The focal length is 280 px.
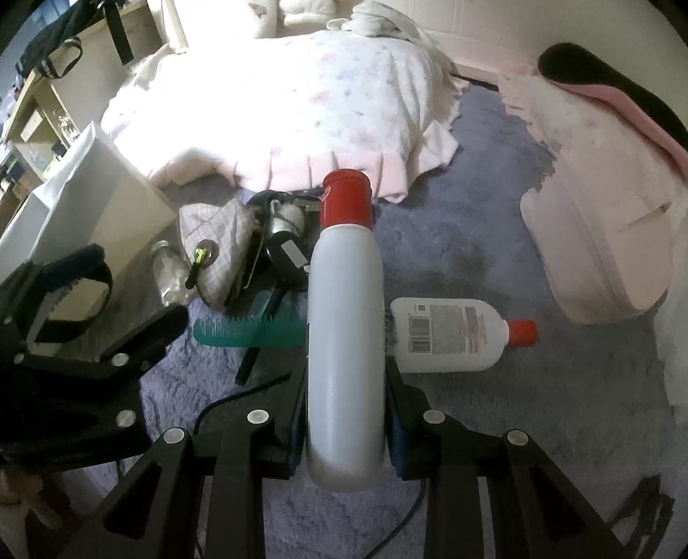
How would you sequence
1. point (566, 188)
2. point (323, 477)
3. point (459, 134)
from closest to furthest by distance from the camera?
point (323, 477) < point (566, 188) < point (459, 134)

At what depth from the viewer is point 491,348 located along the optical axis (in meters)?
0.185

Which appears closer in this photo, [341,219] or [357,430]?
[357,430]

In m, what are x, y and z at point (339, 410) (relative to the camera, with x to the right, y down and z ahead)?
(-0.001, 0.039, 0.078)

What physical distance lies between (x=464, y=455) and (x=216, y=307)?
21.0 centimetres

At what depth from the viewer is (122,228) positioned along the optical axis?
0.800 feet

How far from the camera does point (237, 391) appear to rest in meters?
0.205

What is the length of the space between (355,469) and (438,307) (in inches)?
6.04

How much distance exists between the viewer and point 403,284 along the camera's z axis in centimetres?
23.8

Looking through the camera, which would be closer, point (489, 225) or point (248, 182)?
point (489, 225)

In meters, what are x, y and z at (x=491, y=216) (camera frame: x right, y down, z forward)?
(0.156, -0.068, 0.263)

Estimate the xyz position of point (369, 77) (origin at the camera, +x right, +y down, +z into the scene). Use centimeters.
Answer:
(3.1, -25.1, 28.1)

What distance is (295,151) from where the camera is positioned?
0.285 metres

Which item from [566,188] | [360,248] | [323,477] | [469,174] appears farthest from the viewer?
[469,174]

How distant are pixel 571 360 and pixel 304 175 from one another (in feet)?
1.064

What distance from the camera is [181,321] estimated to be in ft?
0.391

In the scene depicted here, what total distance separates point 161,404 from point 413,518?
0.763 ft

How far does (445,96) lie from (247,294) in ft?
1.316

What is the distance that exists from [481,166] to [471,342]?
229mm

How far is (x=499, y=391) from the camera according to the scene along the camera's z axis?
0.185 metres

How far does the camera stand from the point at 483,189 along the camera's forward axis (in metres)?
0.280

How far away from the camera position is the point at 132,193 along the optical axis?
0.782 ft

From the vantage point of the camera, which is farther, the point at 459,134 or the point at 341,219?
the point at 459,134
